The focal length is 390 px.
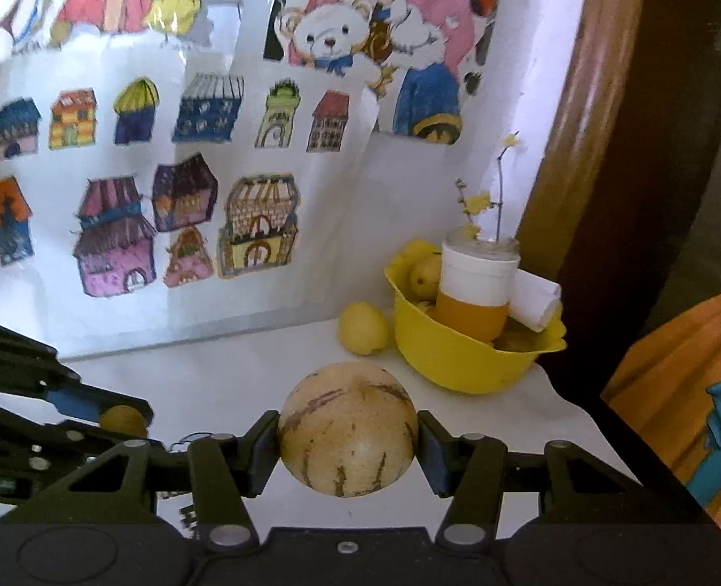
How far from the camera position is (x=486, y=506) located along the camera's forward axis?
0.062 m

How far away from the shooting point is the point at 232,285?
1.288ft

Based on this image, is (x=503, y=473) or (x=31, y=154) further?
(x=31, y=154)

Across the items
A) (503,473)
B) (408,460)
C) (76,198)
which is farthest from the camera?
(76,198)

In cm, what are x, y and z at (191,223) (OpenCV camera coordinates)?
(-15.2, -6.5, 33.5)

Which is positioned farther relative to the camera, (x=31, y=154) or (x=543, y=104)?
(x=543, y=104)

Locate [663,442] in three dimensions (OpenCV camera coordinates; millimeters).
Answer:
(520, 240, 497)

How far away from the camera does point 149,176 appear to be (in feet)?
0.957

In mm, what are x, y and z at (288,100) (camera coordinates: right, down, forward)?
(-62, -172, 322)

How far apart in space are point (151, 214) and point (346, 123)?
0.656 ft

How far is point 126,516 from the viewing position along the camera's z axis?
50 millimetres

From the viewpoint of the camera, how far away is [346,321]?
1.443 ft

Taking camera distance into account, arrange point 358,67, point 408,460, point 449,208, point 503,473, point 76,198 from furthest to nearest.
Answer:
1. point 449,208
2. point 358,67
3. point 76,198
4. point 408,460
5. point 503,473

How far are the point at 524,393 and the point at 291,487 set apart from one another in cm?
30.2

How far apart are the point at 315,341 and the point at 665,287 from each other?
0.541 metres

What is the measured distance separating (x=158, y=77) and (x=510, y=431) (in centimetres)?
47.0

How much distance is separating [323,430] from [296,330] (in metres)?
0.353

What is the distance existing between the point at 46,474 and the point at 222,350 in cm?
31.3

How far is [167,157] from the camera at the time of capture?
0.292m

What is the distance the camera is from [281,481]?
0.293m

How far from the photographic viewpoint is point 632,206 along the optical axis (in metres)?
0.499

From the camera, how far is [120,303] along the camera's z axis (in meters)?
0.330

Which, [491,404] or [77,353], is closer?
[77,353]
